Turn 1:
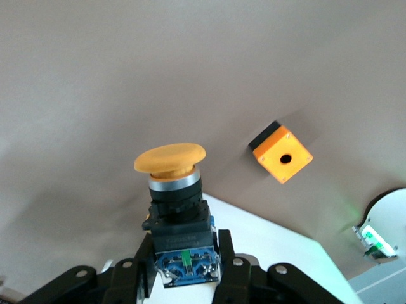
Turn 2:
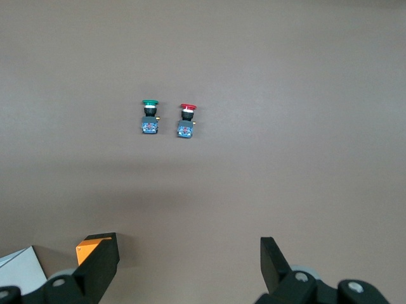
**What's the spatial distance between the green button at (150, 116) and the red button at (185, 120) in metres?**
0.083

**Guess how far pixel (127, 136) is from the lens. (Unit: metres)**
0.603

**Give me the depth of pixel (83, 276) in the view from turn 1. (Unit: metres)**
0.105

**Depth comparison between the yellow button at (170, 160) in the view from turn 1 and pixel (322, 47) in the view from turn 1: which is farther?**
pixel (322, 47) in the view from turn 1

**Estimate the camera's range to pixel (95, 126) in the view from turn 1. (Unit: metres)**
0.435

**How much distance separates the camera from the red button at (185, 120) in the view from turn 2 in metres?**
0.577

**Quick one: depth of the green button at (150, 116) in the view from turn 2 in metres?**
0.578

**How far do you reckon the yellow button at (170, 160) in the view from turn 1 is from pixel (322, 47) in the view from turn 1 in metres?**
0.407

